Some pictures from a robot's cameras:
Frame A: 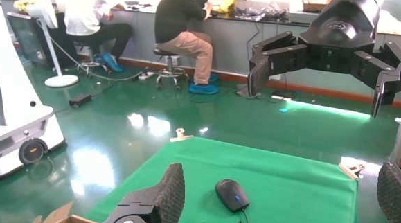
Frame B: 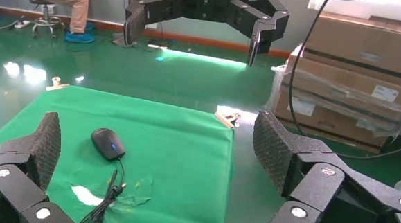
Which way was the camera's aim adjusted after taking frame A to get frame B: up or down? down
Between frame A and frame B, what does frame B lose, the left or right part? left
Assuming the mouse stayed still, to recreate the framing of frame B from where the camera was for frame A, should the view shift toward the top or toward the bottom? toward the bottom
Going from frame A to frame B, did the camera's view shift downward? yes
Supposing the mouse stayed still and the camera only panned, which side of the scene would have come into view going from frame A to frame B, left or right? right
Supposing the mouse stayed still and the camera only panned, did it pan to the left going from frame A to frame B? no
